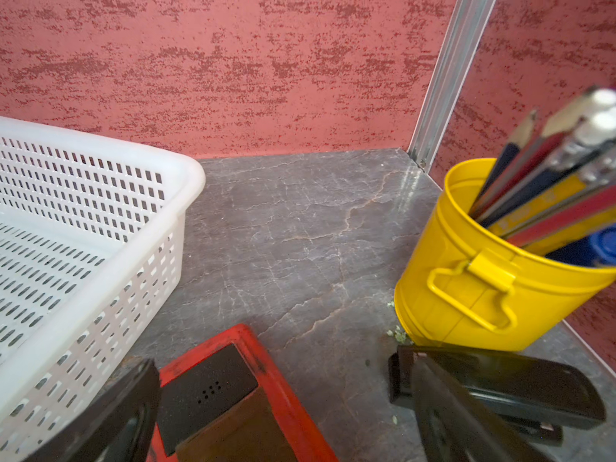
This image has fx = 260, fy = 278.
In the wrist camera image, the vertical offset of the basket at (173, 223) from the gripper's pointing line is 1.6 cm up.
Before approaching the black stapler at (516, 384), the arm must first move 13.3 cm right and 5.4 cm down.
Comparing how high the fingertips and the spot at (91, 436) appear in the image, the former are higher.
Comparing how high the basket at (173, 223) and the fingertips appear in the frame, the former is higher.
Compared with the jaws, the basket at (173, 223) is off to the left.
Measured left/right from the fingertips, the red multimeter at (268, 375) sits 0.9 cm left.
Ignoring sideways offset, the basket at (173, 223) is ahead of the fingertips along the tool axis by 8.4 cm.
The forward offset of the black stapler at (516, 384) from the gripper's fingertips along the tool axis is 3.3 cm.
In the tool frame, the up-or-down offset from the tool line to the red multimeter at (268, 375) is 6.3 cm down.
